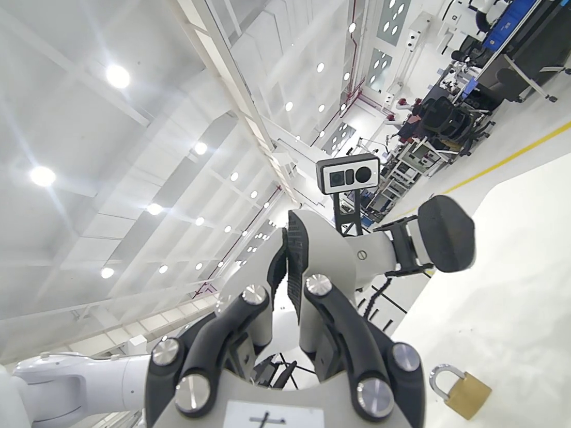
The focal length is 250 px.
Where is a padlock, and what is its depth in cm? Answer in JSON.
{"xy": [461, 387], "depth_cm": 26.8}
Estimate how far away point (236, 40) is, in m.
3.46
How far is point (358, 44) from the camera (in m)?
5.81
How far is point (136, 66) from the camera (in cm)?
256.3
